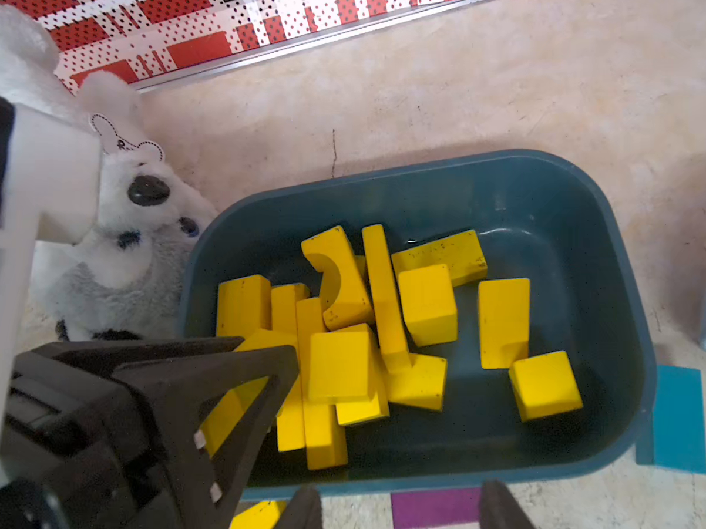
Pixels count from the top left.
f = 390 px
What distance is the grey-and-white plush toy from the camera at? (Unit: centimeters) Just the number.
22.5
Of the two, the stray yellow block at (542, 378) and the dark teal bin, which is closest to the camera?
stray yellow block
Looking at the picture, what's the actual width of the stray yellow block at (542, 378)? (Unit: centimeters) Just the number.
3.3
Q: distance between the dark teal bin at (534, 206) and the grey-and-white plush toy at (104, 282)? (Unit: centimeters) Just the number.
26.5
